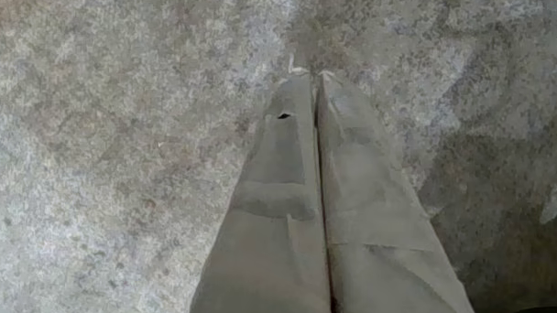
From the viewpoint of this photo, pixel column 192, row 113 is 50.6 cm away.
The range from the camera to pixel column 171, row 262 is 54.1 cm.
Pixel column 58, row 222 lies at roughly 53.0 cm from the camera.
